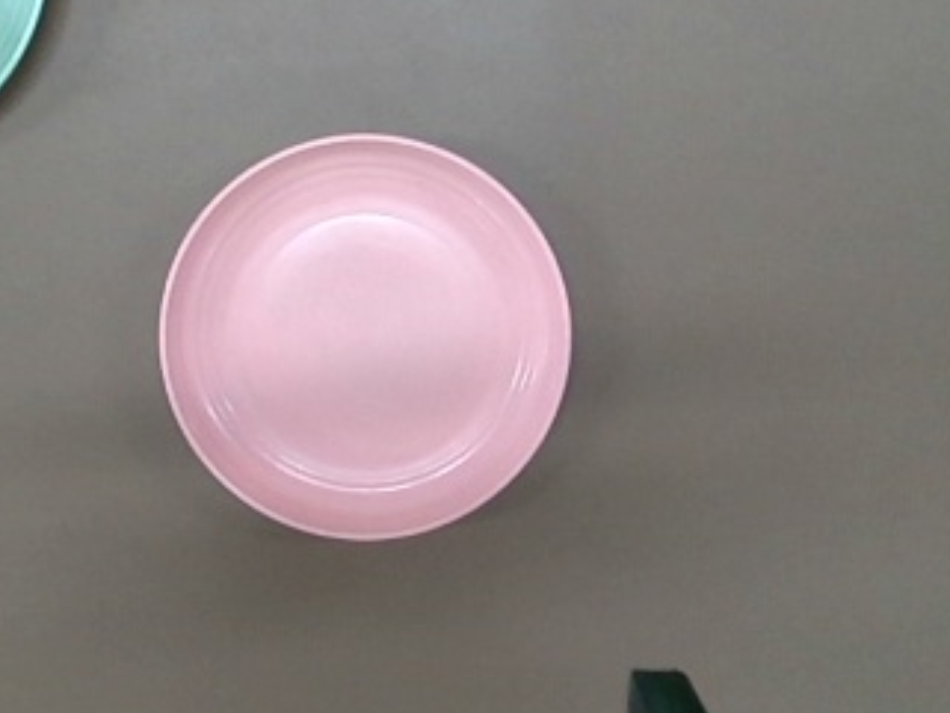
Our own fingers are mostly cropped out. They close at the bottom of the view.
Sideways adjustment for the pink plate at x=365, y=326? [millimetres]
10 mm right
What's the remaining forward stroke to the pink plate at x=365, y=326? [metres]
0.410 m
